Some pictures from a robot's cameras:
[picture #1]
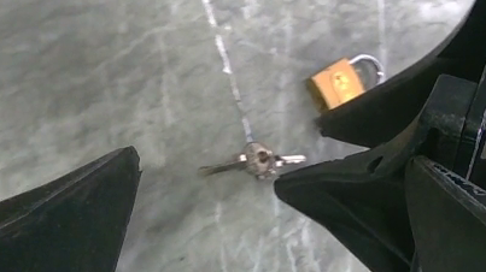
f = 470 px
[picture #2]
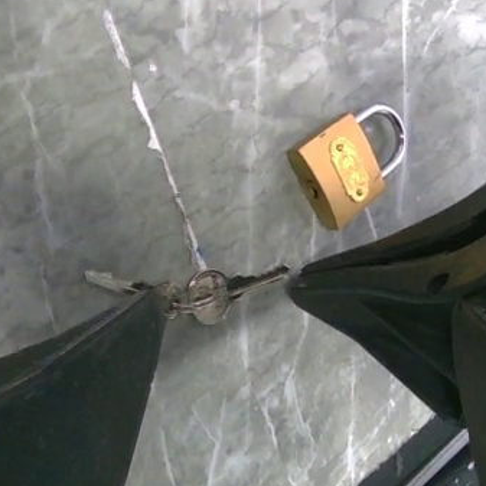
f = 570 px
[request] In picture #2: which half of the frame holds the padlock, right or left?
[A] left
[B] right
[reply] [B] right
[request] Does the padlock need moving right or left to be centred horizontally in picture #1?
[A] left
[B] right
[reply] [A] left
